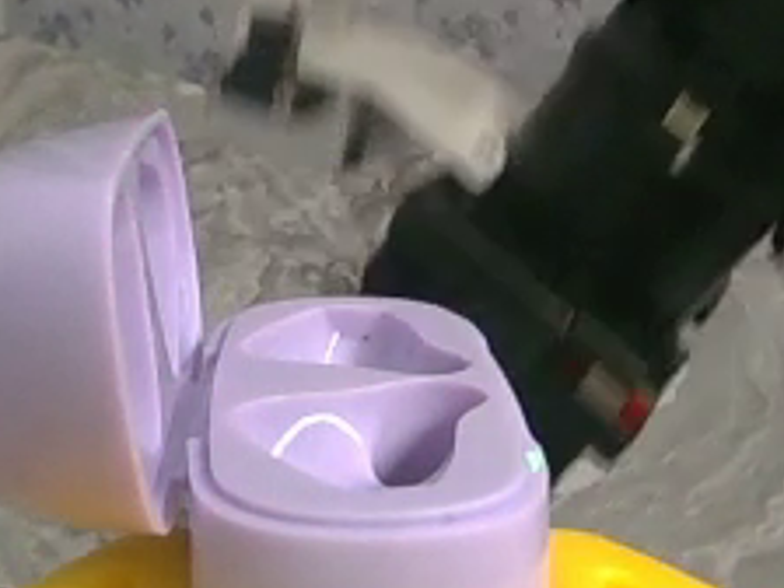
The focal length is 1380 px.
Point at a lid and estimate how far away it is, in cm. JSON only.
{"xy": [40, 281], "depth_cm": 7.2}
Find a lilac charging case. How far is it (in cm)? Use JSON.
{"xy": [344, 460], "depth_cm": 7.7}
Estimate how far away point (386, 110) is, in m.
0.314
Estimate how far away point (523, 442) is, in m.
0.077
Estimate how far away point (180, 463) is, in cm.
7.8
